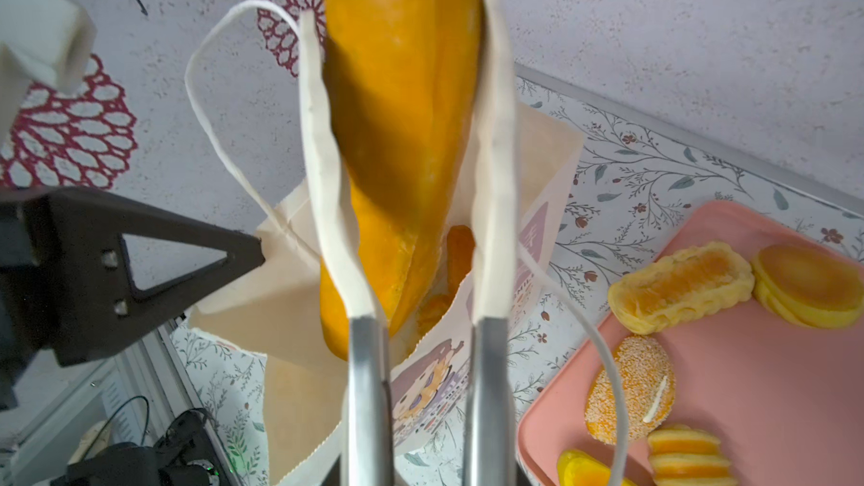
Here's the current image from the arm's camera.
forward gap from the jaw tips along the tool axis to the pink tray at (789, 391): 16.4 cm
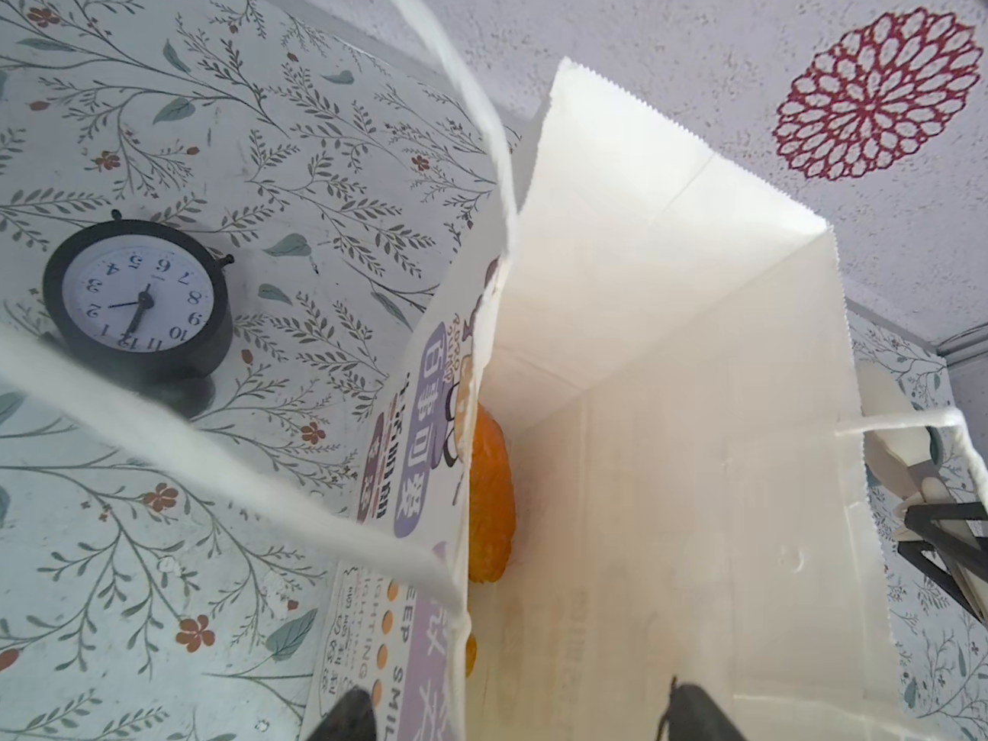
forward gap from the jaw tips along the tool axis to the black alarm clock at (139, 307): 23.4 cm
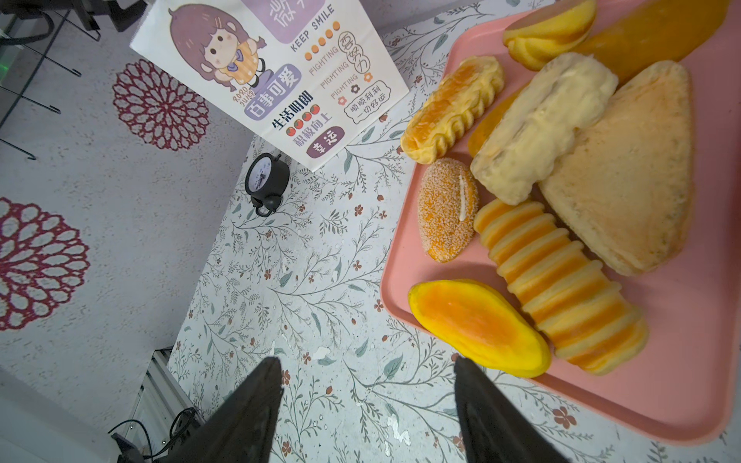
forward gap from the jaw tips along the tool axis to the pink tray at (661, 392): 5.0 cm
